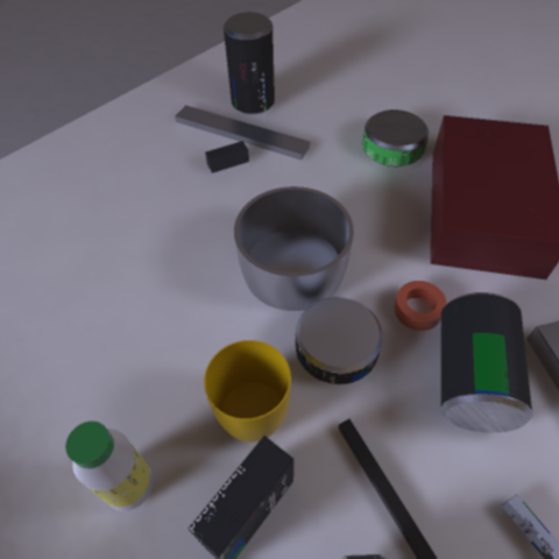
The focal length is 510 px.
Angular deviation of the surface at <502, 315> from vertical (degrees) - 77°
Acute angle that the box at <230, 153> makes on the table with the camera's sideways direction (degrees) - 24°
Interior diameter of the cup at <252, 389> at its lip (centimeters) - 7.0 centimetres
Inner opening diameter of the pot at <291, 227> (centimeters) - 11.4 centimetres
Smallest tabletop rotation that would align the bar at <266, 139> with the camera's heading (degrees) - 63°
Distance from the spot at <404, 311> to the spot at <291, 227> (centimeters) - 16.9 centimetres
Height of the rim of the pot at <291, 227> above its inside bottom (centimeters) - 6.2 centimetres
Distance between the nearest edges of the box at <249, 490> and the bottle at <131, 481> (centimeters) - 6.1 centimetres
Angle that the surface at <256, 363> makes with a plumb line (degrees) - 5°
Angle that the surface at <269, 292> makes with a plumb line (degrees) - 4°
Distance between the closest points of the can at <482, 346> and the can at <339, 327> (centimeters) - 5.5 centimetres
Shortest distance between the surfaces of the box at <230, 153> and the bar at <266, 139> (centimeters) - 2.0 centimetres
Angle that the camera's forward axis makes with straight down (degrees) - 36°
